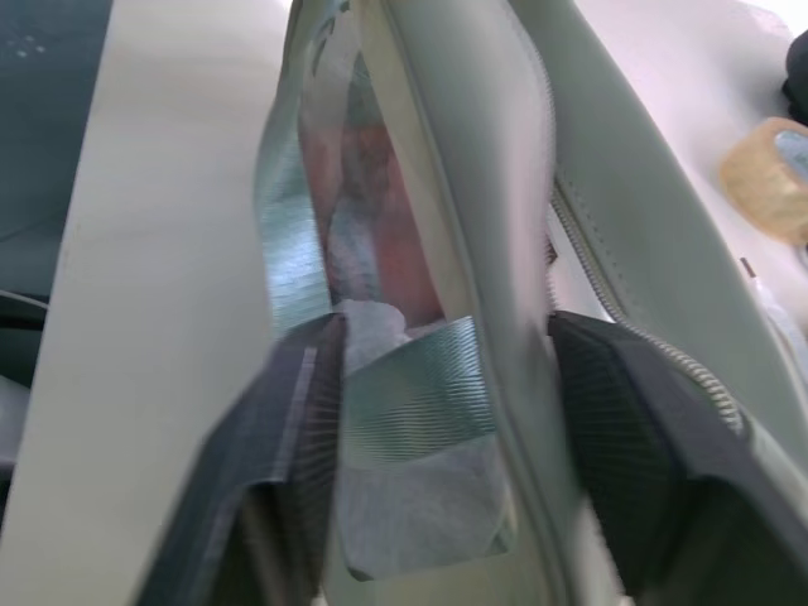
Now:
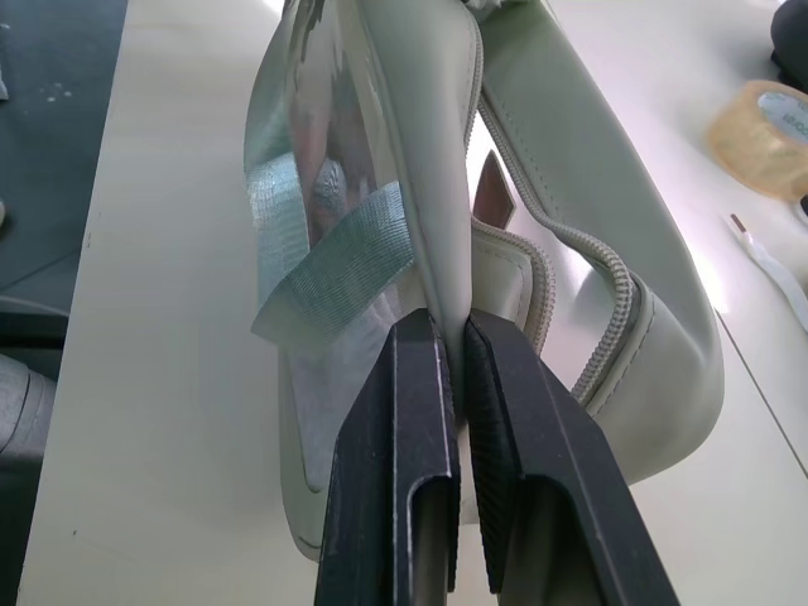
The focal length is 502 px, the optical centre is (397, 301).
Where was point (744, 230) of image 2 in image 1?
[753, 275]
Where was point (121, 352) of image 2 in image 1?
[100, 393]
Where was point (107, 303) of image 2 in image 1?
[85, 334]
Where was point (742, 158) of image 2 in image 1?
[755, 198]
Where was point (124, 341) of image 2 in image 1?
[103, 379]
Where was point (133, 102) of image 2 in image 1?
[121, 96]
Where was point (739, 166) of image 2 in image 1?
[750, 205]
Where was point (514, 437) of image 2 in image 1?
on the gripper
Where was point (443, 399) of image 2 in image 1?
on the gripper
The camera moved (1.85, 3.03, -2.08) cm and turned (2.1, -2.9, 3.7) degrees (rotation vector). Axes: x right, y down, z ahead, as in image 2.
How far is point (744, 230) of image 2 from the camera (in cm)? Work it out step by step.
In image 1: (753, 275)
Lens distortion: small
With the camera's turn undone = (753, 275) rotated by (-2.1, 2.9, -3.7) degrees = (790, 268)
Disparity in x = 790 - 744 = 46 px
Pixels from centre = 790 - 397 = 393 px
Depth = (focal length * move right - pixels from centre * move ahead) / disparity = (502 * 1.85 - 393 * (-2.08)) / 46 = (928.7 - (-817.44)) / 46 = 1746.14 / 46 = 38.0 cm
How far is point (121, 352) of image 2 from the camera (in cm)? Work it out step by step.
In image 1: (100, 393)
Lens distortion: small
With the camera's turn undone = (100, 393) rotated by (-2.1, 2.9, -3.7) degrees = (138, 427)
Disparity in y = 427 - 352 = 75 px
Pixels from centre = 427 - 301 = 126 px
Depth = (focal length * move down - pixels from centre * move ahead) / disparity = (502 * 3.03 - 126 * (-2.08)) / 75 = (1521.06 - (-262.08)) / 75 = 1783.14 / 75 = 23.8 cm
